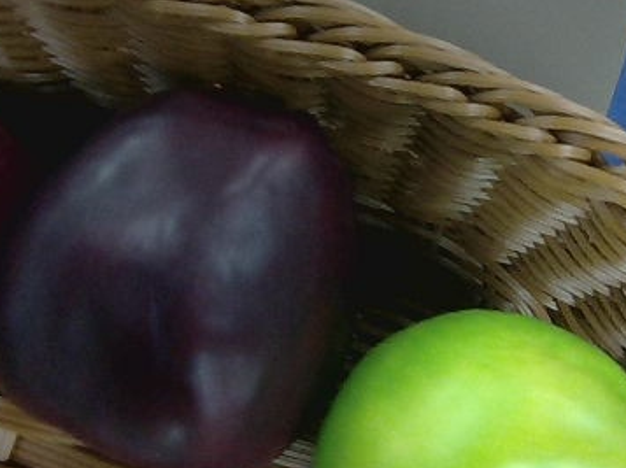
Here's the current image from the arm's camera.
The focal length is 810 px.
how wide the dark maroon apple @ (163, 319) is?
Around 6.8 cm.
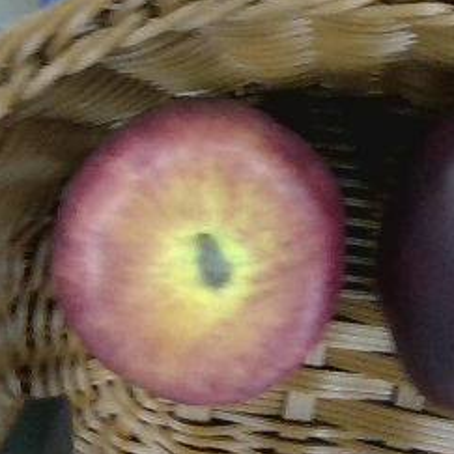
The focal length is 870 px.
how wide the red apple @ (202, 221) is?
Around 6.8 cm.
